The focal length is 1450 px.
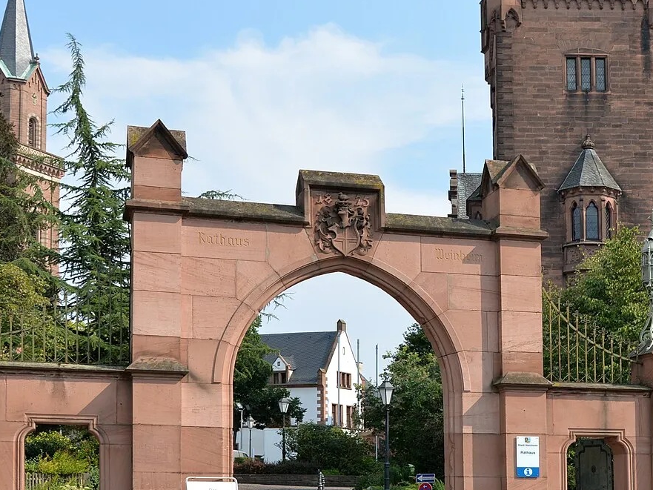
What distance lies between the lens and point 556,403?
819 inches

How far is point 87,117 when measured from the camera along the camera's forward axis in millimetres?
40808

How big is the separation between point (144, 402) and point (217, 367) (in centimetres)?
106

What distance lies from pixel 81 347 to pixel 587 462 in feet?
53.5

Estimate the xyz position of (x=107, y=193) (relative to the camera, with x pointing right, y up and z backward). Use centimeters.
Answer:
(-595, 142, -4047)

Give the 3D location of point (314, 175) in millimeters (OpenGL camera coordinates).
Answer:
(-162, 980, -20494)

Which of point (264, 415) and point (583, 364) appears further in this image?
point (264, 415)

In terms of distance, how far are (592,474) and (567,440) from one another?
1.21m

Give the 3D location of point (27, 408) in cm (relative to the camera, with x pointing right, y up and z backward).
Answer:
(-383, -210, -1946)

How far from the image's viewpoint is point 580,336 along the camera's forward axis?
70.0ft

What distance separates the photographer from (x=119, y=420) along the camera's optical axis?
19698 millimetres

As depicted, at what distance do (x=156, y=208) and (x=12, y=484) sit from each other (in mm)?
3956

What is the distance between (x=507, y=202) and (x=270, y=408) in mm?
54326

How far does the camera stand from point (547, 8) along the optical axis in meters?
69.2

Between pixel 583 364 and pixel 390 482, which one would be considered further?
pixel 390 482

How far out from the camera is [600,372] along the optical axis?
21917 mm

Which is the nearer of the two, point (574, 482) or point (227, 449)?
point (227, 449)

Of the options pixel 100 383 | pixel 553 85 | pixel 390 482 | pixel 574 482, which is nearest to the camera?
pixel 100 383

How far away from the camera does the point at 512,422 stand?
20500 mm

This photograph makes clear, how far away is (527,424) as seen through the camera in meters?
20.6

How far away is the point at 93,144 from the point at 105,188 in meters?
1.29

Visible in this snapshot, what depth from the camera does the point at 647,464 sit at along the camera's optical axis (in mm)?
20783

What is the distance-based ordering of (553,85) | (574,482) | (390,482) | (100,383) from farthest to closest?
(553,85) → (390,482) → (574,482) → (100,383)
